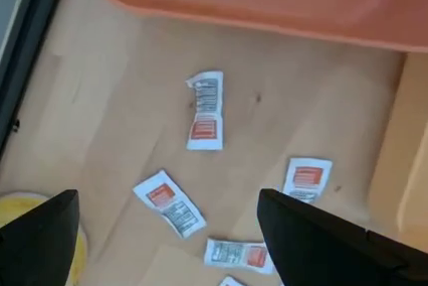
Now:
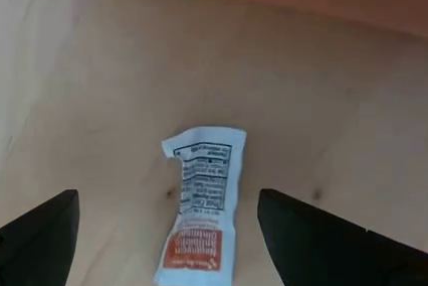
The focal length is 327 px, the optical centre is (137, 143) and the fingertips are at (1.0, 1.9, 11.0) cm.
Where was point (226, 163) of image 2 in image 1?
[215, 87]
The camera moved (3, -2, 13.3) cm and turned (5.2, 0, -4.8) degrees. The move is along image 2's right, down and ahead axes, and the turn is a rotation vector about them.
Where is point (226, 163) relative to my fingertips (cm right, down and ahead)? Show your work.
Match in image 1: (215, 87)
Lens distortion: small
With the camera's turn undone = (215, 87) rotated by (-5.2, 0, 4.8) degrees = (217, 124)
Disparity in y = 124 - 163 = -39 px
Pixels from centre = 124 - 143 = -19 px
Depth = (focal length * move down - pixels from centre * move ahead) / disparity = (327 * (-2) - (-19) * 13.3) / (-39) = (-654 - (-252.7)) / (-39) = -401.3 / (-39) = 10.3 cm
Right of the camera = (x - centre x) * depth / focal length = (226 - 137) * 10.3 / 327 = 2.8 cm
Down from the camera = (y - centre y) * depth / focal length = (163 - 143) * 10.3 / 327 = 0.6 cm
From the fingertips = (right, down, depth) - fingertips = (2.8, 0.6, 10.3) - (1.0, 1.9, 11.0) = (1.8, -1.3, -0.7) cm
Would the fingertips close on that exact spot? maybe
